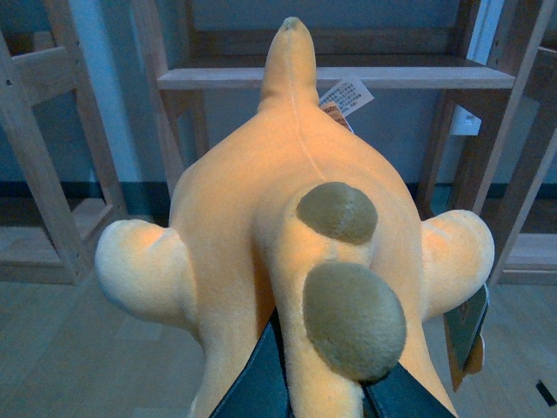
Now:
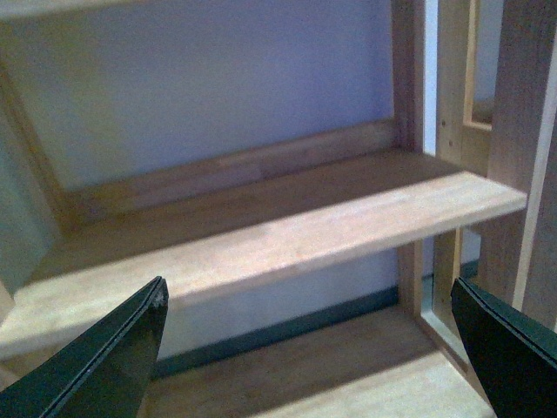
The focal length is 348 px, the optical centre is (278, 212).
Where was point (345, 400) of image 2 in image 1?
hidden
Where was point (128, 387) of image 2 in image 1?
on the gripper
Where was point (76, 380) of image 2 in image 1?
on the gripper
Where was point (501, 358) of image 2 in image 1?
on the gripper
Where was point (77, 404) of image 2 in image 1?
on the gripper
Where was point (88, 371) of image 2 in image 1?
on the gripper
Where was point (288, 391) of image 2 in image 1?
hidden
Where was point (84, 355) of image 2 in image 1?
on the gripper
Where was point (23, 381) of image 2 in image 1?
on the gripper
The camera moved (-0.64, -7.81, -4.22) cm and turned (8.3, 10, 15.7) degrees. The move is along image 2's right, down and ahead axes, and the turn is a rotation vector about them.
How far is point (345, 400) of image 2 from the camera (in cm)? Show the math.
Match in image 1: hidden, so can't triangulate
Estimated depth ~ 63.9 cm
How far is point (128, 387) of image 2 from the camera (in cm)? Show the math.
Match in image 1: it moves with the camera, so can't triangulate
Estimated depth ~ 8.0 cm
